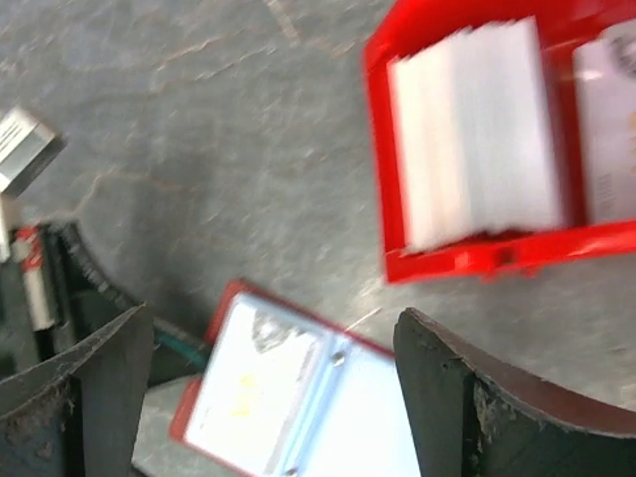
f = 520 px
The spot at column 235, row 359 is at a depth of 289 mm.
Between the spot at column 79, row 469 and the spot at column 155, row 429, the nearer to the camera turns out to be the spot at column 79, row 469.
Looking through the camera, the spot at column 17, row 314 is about 232 mm away.
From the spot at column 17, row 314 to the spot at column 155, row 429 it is 133 mm.
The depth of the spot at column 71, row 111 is 386 mm.
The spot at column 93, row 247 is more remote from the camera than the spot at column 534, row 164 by 157 mm.
